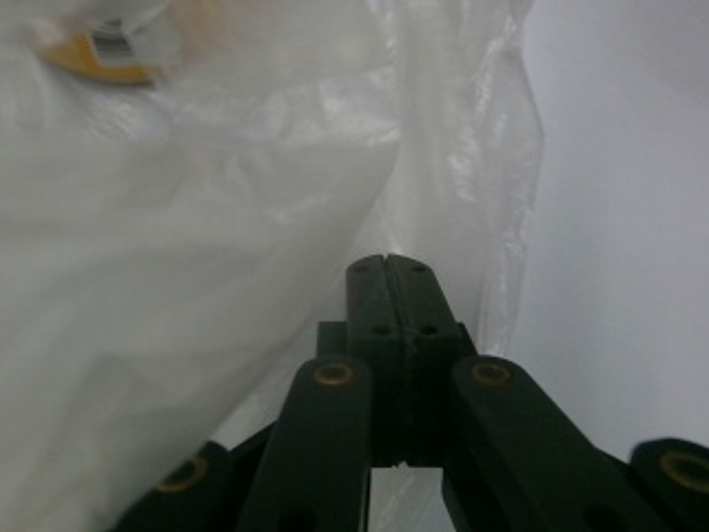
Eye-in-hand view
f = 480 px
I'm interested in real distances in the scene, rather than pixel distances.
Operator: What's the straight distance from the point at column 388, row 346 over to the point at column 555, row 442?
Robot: 2.8 centimeters
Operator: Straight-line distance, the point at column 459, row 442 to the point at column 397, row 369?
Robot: 1.5 centimeters
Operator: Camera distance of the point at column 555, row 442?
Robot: 6.0 centimeters
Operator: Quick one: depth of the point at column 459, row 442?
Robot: 7.4 centimeters
